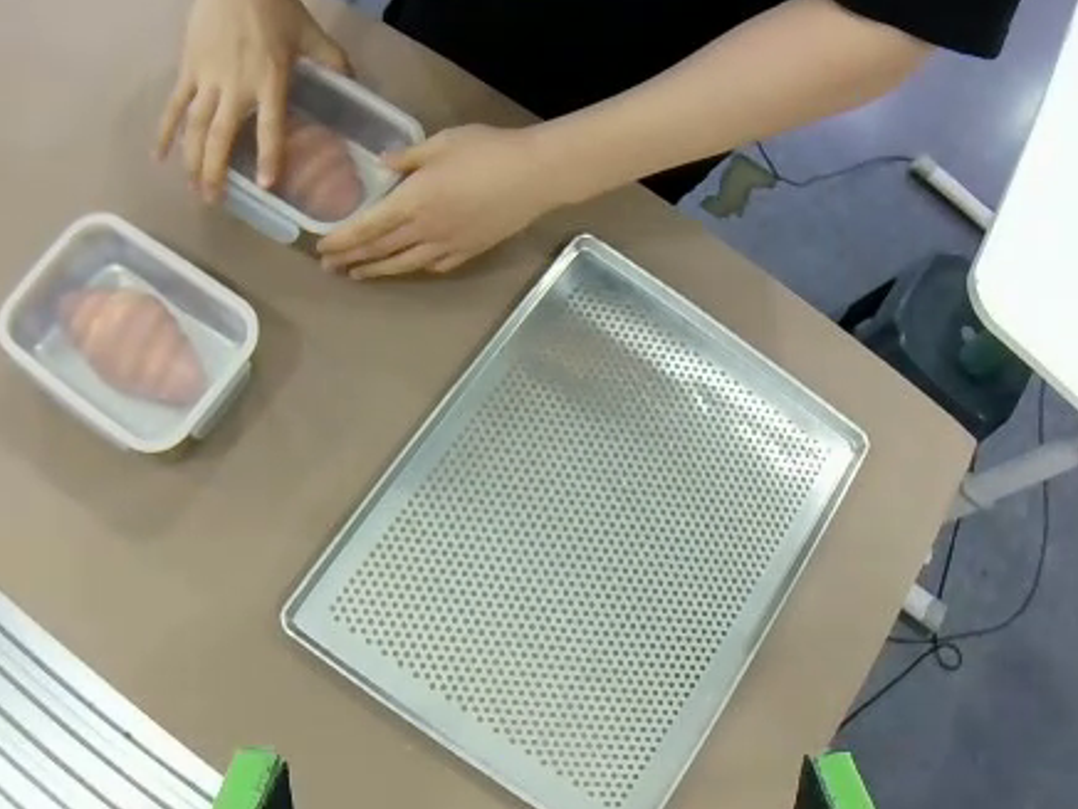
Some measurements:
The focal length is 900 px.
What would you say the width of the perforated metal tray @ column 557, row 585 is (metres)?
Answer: 0.304 metres.
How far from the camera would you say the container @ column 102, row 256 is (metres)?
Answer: 0.634 metres.
